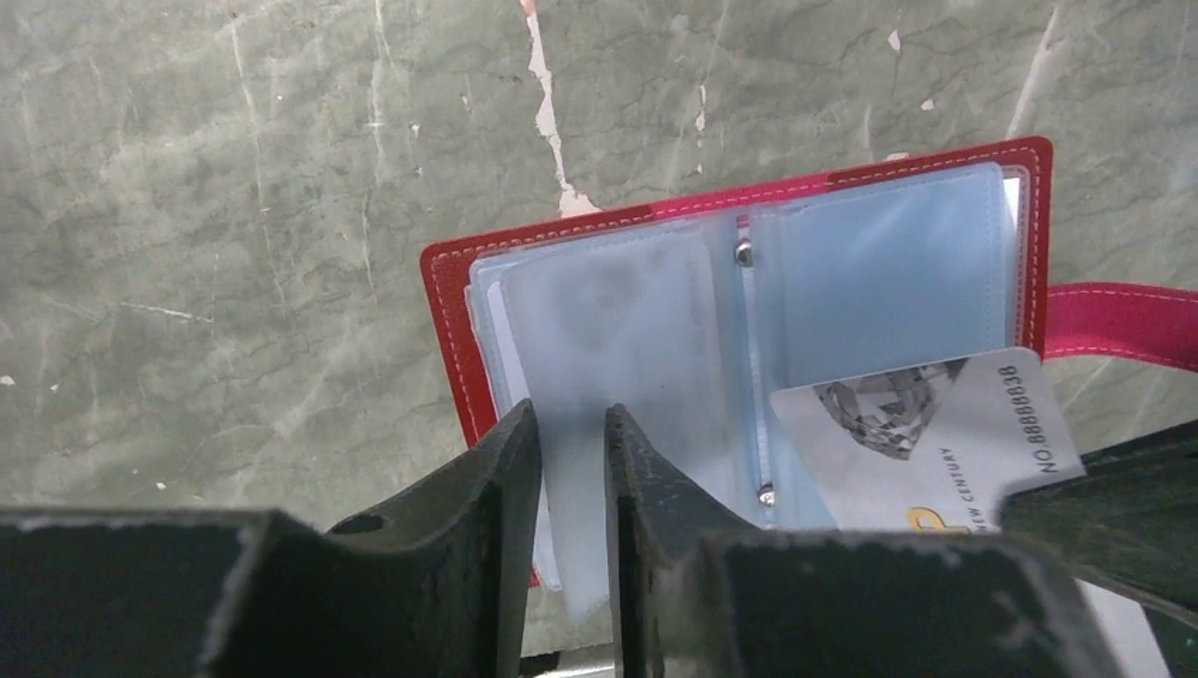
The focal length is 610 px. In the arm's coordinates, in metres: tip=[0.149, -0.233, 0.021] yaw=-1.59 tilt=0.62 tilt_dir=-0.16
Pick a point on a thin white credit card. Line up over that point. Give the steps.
Thin white credit card: at (920, 439)
Spot straight below the gripper: (571, 406)
Gap right in the image ≈ 0.071 m
Gap up in the image ≈ 0.004 m
Image right, in the arm's axes = (cos(yaw), sin(yaw)) = (cos(-1.59), sin(-1.59)) = (-0.019, -1.000)
Image up, in the arm's axes = (-sin(yaw), cos(yaw)) = (1.000, -0.019)
Move = gap right × image right + gap up × image up = 0.071 × (-0.019, -1.000) + 0.004 × (1.000, -0.019) = (0.003, -0.071) m
Target = tip + move = (0.149, -0.233) + (0.003, -0.071) = (0.152, -0.304) m
Length of the move = √(0.003² + (-0.071)²) = 0.071 m
Already lined up (within 0.02 m)? 0.071 ≥ 0.02, so no
